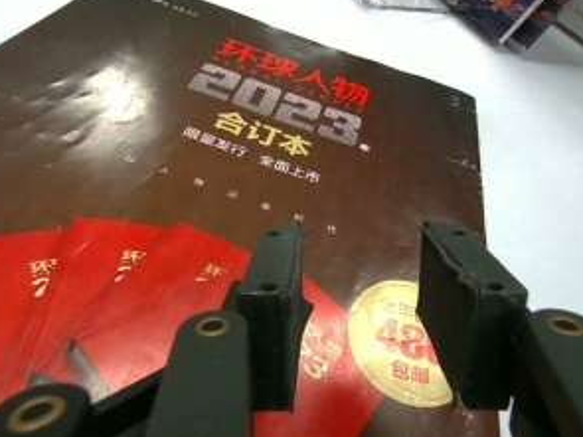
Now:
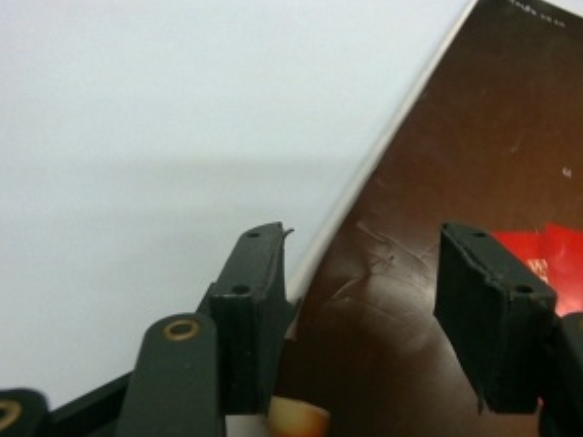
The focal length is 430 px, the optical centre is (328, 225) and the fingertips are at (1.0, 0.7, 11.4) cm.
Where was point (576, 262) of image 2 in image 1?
[97, 254]
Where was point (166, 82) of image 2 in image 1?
out of view
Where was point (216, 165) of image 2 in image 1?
out of view
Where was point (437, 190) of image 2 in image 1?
out of view
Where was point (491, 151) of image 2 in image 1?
[34, 145]
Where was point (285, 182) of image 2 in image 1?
out of view
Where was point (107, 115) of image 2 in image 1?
out of view
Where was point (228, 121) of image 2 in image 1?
out of view
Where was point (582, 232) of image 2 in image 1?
[120, 220]
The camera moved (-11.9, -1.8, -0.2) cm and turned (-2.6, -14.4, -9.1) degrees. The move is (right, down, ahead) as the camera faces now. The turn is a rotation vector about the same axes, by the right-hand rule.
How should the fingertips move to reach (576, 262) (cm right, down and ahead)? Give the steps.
Match in image 1: (97, 254)
Lens distortion: small
Without the rotation = (97, 254) rotated by (2.6, 14.4, 9.1) degrees = (222, 207)
Shift in x = 222 − 576 = -354 px
Pixels from centre = 222 − 328 = -106 px
Depth = (focal length × move right − pixels from centre × move ahead) ÷ shift = (430 × (-11.9) − (-106) × (-0.2)) ÷ (-354) = (-5117 − 21.2) ÷ (-354) = -5138.2 ÷ (-354) = 14.5 cm
Right of the camera = (x − centre x) × depth ÷ focal length = (576 − 328) × 14.5 ÷ 430 = 8.4 cm
Down from the camera = (y − centre y) × depth ÷ focal length = (262 − 225) × 14.5 ÷ 430 = 1.2 cm
From the fingertips = (right, down, depth) − fingertips = (8.4, 1.2, 14.5) − (1.0, 0.7, 11.4) = (7.4, 0.5, 3.1) cm
Between the fingers? no
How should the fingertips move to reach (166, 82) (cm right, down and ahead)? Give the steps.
Match in image 1: out of view, so can't triangulate
Depth by eye ≈ 16.3 cm
Right of the camera = (x − centre x) × depth ÷ focal length = (166 − 328) × 16.3 ÷ 430 = -6.1 cm
Down from the camera = (y − centre y) × depth ÷ focal length = (82 − 225) × 16.3 ÷ 430 = -5.4 cm
From the fingertips = (right, down, depth) − fingertips = (-6.1, -5.4, 16.3) − (1.0, 0.7, 11.4) = (-7.1, -6.1, 4.9) cm
Between the fingers? no
